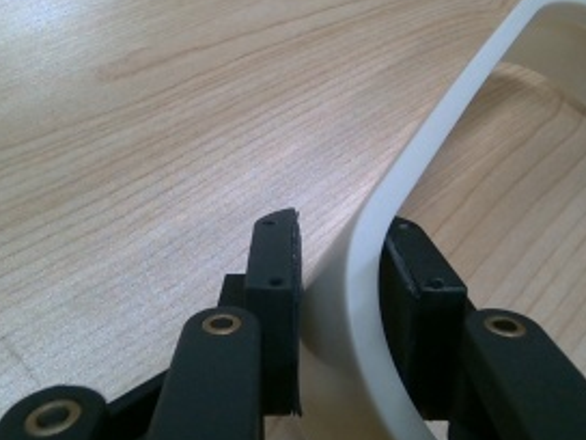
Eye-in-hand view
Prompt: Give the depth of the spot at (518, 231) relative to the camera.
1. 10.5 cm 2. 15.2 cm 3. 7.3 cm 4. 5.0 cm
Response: 2

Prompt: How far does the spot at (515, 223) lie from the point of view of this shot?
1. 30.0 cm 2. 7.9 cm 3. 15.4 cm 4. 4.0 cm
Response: 3

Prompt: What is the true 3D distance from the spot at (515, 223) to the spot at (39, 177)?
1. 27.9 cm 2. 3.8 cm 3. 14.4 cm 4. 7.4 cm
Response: 3

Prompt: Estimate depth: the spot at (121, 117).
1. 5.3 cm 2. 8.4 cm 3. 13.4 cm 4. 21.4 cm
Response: 3

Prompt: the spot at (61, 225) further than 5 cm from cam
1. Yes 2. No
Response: 1

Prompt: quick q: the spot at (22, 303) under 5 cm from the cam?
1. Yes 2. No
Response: 2

